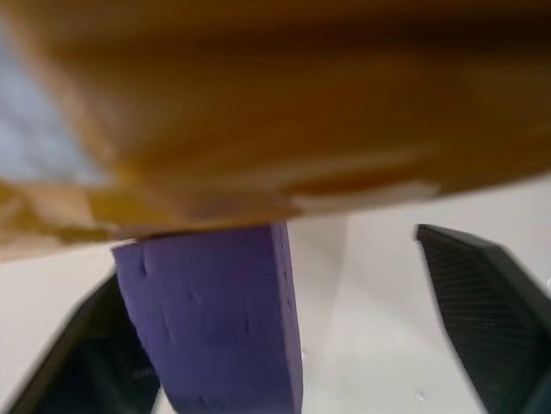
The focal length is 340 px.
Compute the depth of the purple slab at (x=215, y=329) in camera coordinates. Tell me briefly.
5.5 cm, roughly.
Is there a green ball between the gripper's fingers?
No, there is no green ball in view.
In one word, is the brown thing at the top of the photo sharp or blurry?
Blurry
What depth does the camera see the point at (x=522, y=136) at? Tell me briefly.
Somewhere near 8.8 cm.
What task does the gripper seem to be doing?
It seems to be lining up its open fingers around a purple block, perhaps to pick it up or having just let it go.
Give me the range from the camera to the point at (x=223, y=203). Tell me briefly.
About 6.3 cm from the camera.
